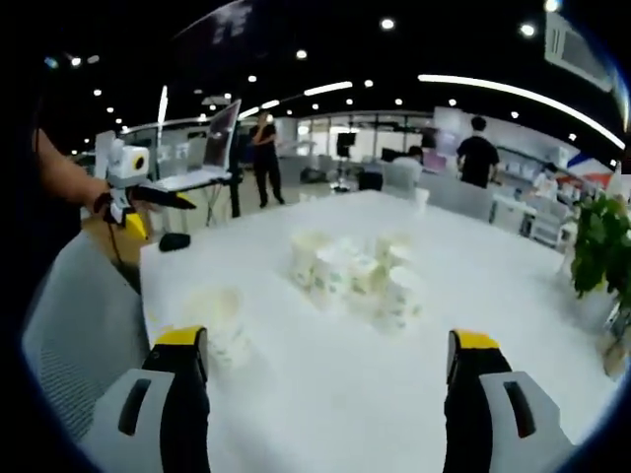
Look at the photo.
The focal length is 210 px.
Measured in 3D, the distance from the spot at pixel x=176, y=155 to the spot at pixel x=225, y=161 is 7341 millimetres.
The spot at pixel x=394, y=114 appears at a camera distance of 5253 millimetres.
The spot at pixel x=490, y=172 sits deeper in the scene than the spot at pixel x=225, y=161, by 1232 millimetres.
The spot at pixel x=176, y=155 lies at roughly 5475 millimetres from the camera.
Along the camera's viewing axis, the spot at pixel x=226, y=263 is 399 millimetres out.
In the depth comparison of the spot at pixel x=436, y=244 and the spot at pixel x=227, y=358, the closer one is the spot at pixel x=227, y=358.
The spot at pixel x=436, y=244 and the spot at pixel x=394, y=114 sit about 6285 millimetres from each other.
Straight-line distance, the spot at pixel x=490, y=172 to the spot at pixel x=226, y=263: 2674 millimetres.
